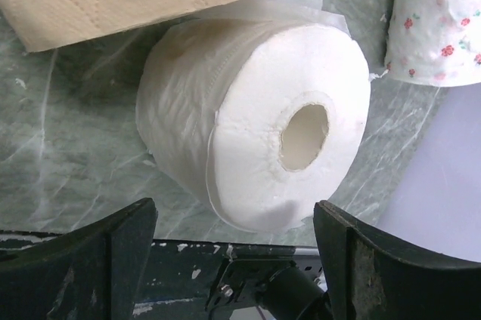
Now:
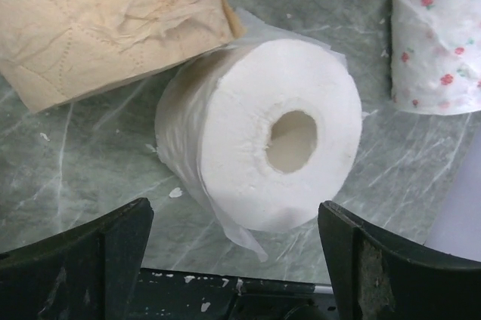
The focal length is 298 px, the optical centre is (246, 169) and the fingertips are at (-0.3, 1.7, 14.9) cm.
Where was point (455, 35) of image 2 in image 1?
[465, 4]
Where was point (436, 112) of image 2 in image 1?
[430, 83]
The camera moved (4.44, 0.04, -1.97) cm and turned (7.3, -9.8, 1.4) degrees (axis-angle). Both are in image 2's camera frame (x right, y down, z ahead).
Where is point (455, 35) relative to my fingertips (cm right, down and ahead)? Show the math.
Match in image 1: (465, 4)
Lens distortion: small
Corrected for the turn = (465, 4) rotated by (-7.3, 9.8, -1.4) degrees = (532, 24)
Disparity in x = 532 - 455 = 77 px
Pixels from centre = 532 - 246 = 286 px
Depth = (focal length × move right - pixels from centre × move ahead) / disparity = (298 × 4.44 - 286 × (-1.97)) / 77 = (1323.12 - (-563.42)) / 77 = 1886.54 / 77 = 24.5 cm
Right of the camera ≈ 17.5 cm
Down from the camera ≈ -11.2 cm
From the fingertips = (right, down, depth) - fingertips = (17.5, -11.2, 24.5) - (-0.3, 1.7, 14.9) = (17.8, -12.9, 9.6) cm
Would closing now pinch that exact spot? no
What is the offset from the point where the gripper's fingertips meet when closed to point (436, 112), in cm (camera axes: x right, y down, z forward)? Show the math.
Match in image 1: (430, 83)
Lens distortion: small
Corrected for the turn = (430, 83) rotated by (-7.3, 9.8, -1.4) degrees = (500, 109)
Disparity in x = 500 - 436 = 64 px
Pixels from centre = 500 - 246 = 254 px
Depth = (focal length × move right - pixels from centre × move ahead) / disparity = (298 × 4.44 - 254 × (-1.97)) / 64 = (1323.12 - (-500.38)) / 64 = 1823.5 / 64 = 28.5 cm
Right of the camera ≈ 18.4 cm
Down from the camera ≈ -5.5 cm
From the fingertips = (right, down, depth) - fingertips = (18.4, -5.5, 28.5) - (-0.3, 1.7, 14.9) = (18.7, -7.2, 13.6) cm
Would closing now pinch that exact spot? no
